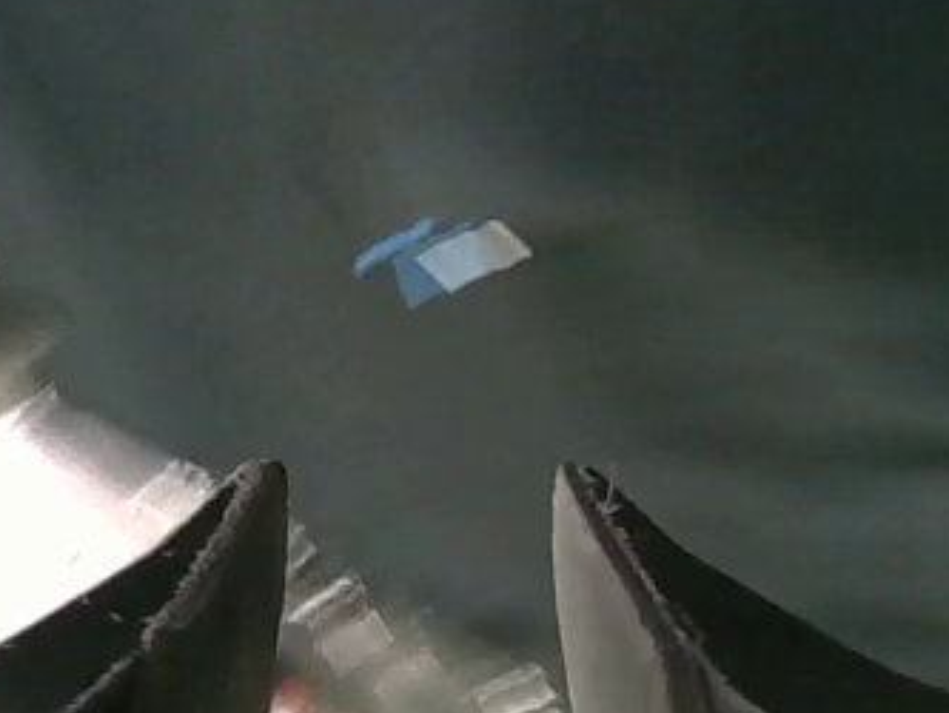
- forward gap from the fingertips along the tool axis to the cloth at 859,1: 0.065 meters
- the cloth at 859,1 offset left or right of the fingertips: right 0.067 meters
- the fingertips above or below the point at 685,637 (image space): above
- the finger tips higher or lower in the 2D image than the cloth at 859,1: lower
